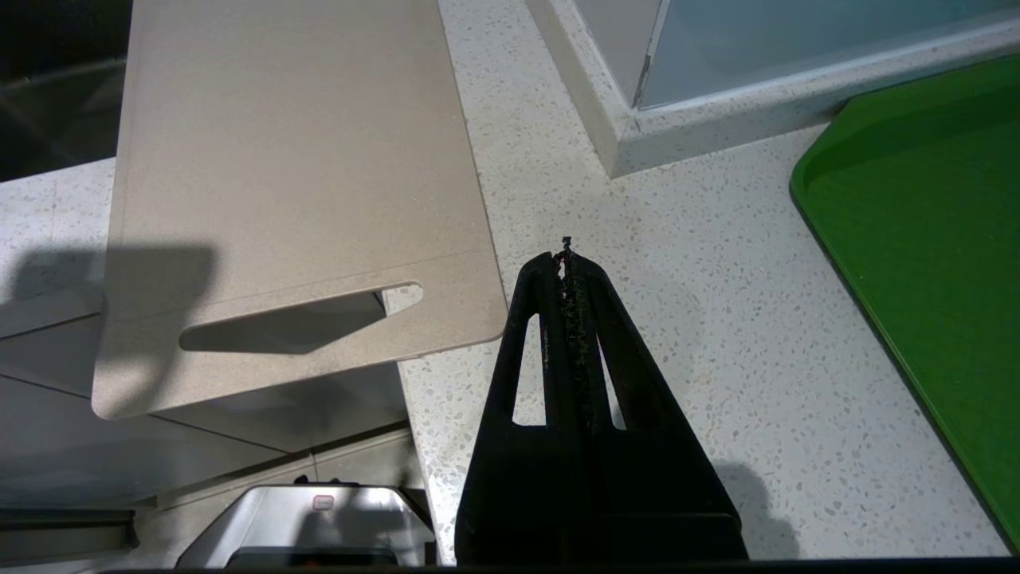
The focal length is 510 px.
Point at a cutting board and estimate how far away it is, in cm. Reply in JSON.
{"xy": [299, 196], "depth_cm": 34.6}
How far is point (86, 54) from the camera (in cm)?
68.1
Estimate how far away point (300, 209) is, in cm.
34.2
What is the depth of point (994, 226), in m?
0.323
